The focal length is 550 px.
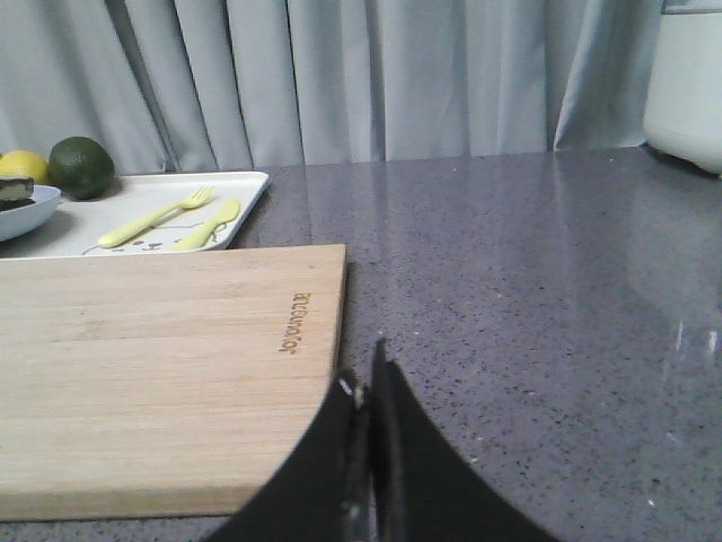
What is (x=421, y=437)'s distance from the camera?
0.276ft

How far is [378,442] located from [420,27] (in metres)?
0.691

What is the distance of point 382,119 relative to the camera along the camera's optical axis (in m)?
0.760

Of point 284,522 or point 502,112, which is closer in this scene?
point 284,522

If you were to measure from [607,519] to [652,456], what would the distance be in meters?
0.043

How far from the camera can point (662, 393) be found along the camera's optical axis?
0.266 m

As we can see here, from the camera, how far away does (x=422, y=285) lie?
0.391m

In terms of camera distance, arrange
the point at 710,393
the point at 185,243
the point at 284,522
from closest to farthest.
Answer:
the point at 284,522, the point at 710,393, the point at 185,243

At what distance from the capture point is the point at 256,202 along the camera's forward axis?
60.8cm

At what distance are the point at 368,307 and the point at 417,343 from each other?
0.182ft

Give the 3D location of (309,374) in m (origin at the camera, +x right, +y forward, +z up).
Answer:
(-0.023, 0.267, -0.056)

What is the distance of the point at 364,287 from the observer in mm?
395

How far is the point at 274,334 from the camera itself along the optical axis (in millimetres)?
305

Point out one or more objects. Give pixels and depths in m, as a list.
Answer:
- white appliance [688,79]: 0.567 m

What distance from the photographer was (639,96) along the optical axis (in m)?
0.720

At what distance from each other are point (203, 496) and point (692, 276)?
34.2 cm

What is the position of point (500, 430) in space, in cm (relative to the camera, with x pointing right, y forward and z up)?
(6.4, 24.8, -7.7)

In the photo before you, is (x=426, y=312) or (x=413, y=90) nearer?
(x=426, y=312)
